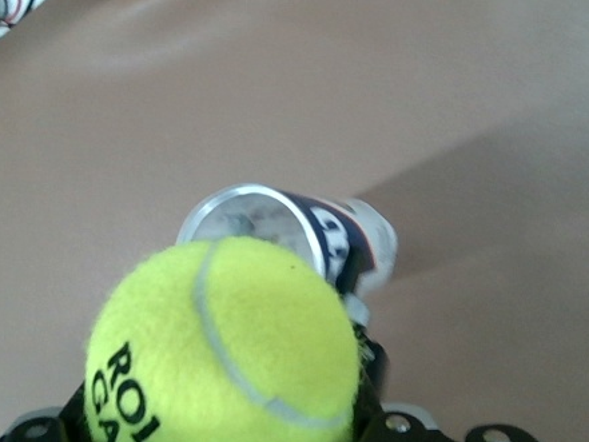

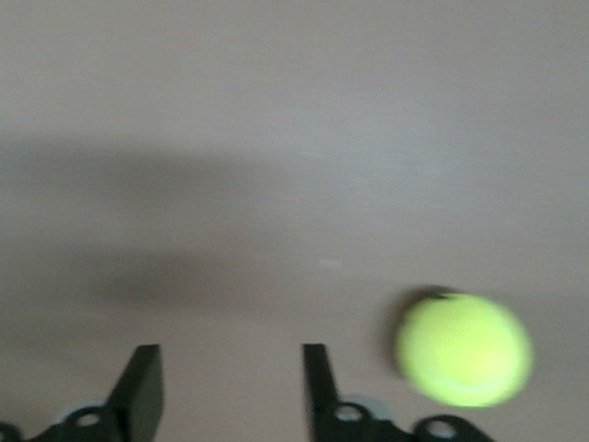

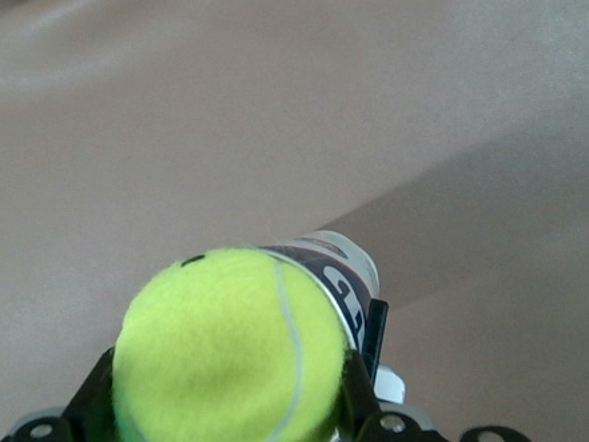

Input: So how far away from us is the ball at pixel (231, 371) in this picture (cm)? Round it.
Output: Around 13cm.
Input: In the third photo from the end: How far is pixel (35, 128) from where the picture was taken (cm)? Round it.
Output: Roughly 52cm.
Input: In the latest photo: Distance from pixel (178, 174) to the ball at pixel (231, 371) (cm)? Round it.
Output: Roughly 28cm.
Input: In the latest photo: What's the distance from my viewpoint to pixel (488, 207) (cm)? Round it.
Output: 36cm from the camera.
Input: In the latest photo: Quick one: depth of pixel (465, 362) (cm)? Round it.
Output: The camera is 37cm from pixel (465, 362).
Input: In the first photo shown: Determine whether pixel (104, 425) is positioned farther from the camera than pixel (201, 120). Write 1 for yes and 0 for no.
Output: 0
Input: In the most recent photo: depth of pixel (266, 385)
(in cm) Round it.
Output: Roughly 13cm.
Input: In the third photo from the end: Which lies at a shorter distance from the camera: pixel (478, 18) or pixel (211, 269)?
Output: Going with pixel (211, 269).
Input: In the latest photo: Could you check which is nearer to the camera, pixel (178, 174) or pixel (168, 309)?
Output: Pretty sure it's pixel (168, 309).
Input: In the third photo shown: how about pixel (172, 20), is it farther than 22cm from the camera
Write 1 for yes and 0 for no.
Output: 1
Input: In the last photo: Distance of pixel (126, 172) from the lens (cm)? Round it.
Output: The camera is 40cm from pixel (126, 172).
